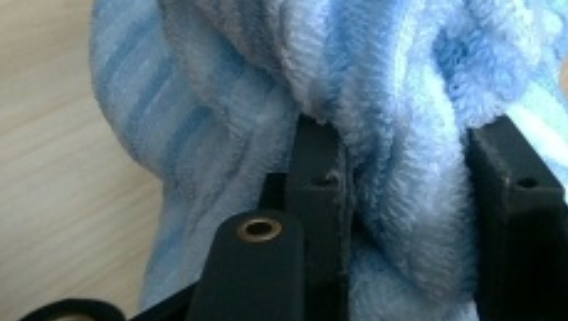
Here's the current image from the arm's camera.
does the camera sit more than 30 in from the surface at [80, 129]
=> no
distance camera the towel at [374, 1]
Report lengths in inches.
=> I'd estimate 3 in.
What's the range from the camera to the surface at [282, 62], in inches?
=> About 4 in from the camera.
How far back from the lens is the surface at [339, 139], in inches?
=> I'd estimate 3 in.
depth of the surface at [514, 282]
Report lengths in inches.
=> That's 3 in.
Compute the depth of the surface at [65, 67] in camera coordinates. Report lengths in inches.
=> It's roughly 11 in from the lens.
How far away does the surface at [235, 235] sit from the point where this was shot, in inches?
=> Around 3 in.
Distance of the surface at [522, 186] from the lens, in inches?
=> Roughly 3 in.
